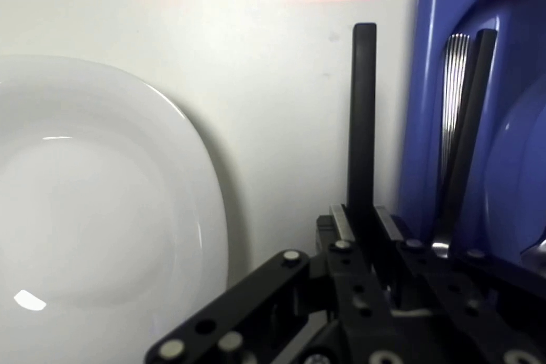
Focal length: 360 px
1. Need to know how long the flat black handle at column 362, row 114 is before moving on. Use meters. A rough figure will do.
0.09
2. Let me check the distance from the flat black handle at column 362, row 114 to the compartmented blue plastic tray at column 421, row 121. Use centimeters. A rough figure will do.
4
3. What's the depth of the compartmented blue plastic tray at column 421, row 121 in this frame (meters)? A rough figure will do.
0.18
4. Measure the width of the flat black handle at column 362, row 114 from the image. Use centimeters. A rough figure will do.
1
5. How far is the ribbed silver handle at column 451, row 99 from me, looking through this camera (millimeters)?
216
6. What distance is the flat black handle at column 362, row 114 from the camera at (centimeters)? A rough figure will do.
17
